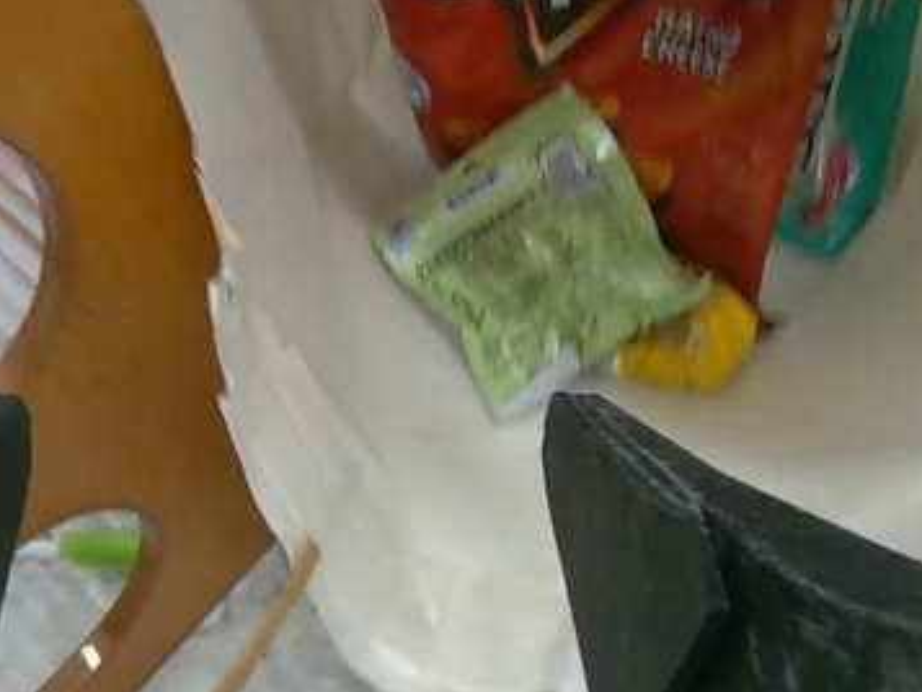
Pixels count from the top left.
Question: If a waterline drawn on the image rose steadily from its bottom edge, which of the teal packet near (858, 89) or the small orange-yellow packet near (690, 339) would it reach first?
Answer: the small orange-yellow packet

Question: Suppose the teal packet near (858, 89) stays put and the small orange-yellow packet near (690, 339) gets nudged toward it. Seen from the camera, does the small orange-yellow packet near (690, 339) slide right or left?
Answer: right

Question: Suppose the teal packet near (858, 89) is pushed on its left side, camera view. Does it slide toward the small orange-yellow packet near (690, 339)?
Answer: no

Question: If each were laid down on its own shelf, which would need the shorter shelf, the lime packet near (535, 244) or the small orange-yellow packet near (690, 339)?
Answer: the small orange-yellow packet

